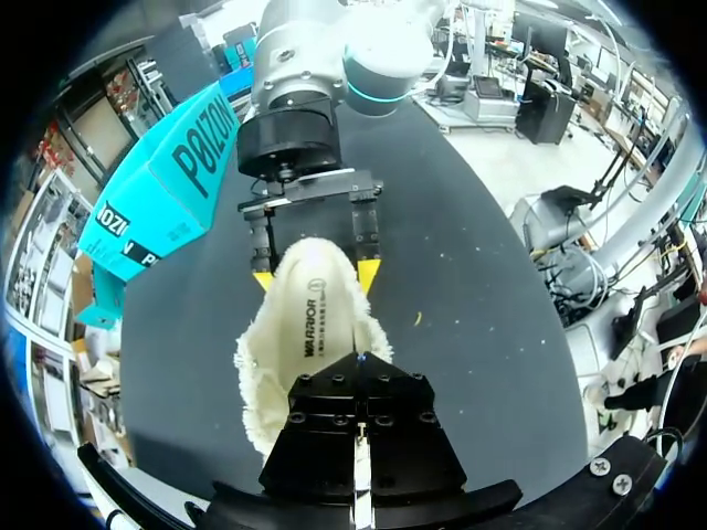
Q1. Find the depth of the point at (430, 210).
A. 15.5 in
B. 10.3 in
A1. B.

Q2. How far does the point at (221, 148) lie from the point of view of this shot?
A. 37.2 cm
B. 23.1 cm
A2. A.

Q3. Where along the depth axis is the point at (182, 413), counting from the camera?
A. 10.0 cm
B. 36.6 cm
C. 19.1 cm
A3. C.

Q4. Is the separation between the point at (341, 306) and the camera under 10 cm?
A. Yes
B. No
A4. B.

